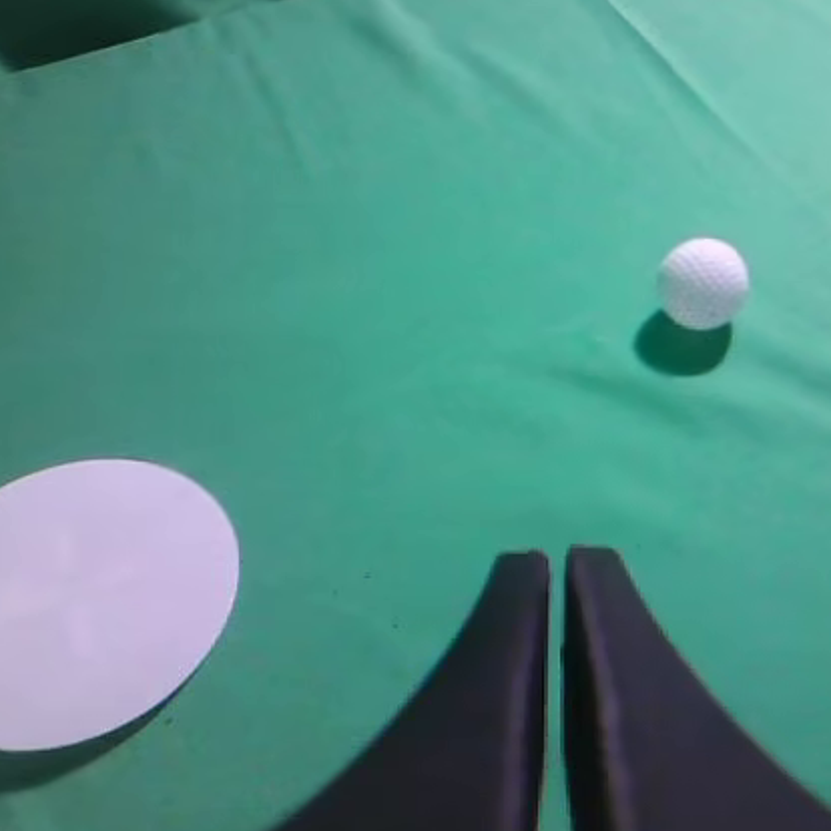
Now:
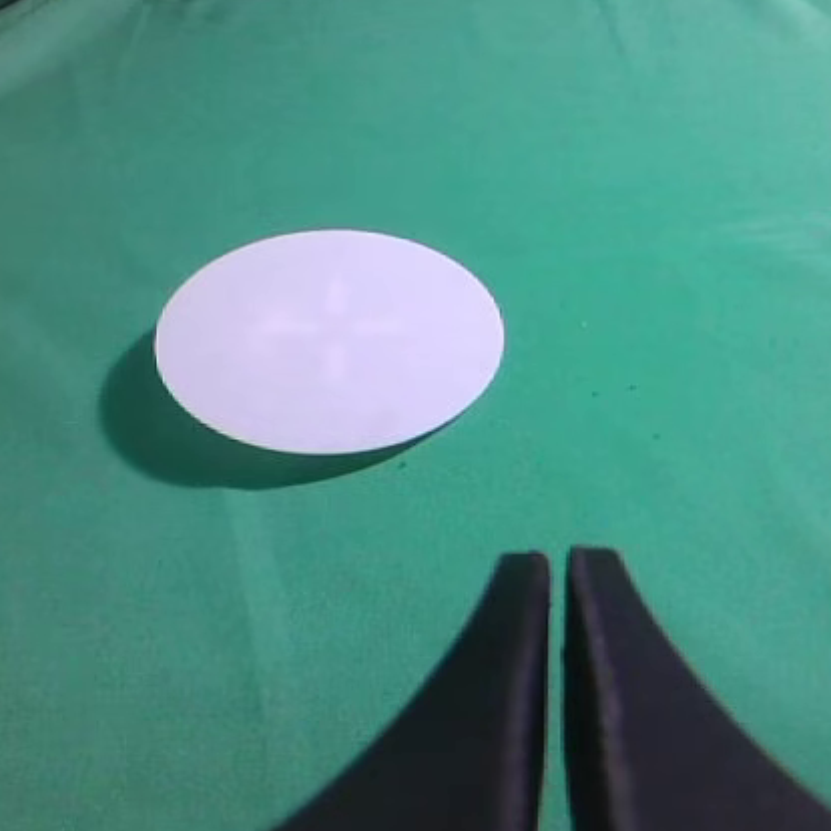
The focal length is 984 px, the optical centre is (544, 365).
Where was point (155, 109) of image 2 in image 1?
out of view
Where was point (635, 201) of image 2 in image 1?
[334, 352]
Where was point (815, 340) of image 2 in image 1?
[510, 483]
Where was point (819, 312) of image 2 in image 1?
[510, 450]
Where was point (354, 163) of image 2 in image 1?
[49, 360]
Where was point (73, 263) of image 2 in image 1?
out of view
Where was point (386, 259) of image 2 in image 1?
[106, 488]
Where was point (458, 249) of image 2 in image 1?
[176, 449]
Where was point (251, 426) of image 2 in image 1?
[15, 725]
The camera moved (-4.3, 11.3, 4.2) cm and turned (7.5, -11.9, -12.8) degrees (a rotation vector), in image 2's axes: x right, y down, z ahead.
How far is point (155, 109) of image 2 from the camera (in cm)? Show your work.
Match in image 1: out of view, so can't triangulate
Depth: about 50.2 cm
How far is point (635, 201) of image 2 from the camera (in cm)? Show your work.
Match in image 1: (334, 352)
Lens distortion: small
With the camera's turn undone = (334, 352) rotated by (-7.5, 11.9, 12.8) degrees = (533, 457)
Shift in y = 457 - 201 = 256 px
Pixels from centre = 457 - 365 = 92 px
Depth = (focal length * move down - pixels from centre * move ahead) / shift = (984 * 11.3 - 92 * 4.2) / 256 = (11119.2 - 386.4) / 256 = 10732.8 / 256 = 41.9 cm
